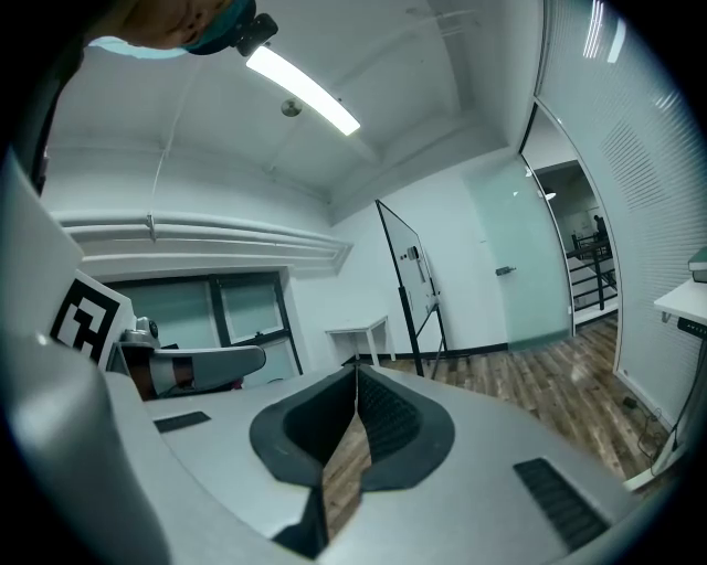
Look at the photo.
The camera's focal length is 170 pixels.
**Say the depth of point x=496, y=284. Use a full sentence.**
The estimated depth of point x=496, y=284 from the camera is 1.66 m.

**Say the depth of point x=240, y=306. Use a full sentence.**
The estimated depth of point x=240, y=306 from the camera is 1.88 m.

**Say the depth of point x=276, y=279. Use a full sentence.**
The estimated depth of point x=276, y=279 from the camera is 2.32 m.

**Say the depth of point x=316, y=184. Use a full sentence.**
The estimated depth of point x=316, y=184 from the camera is 2.87 m.

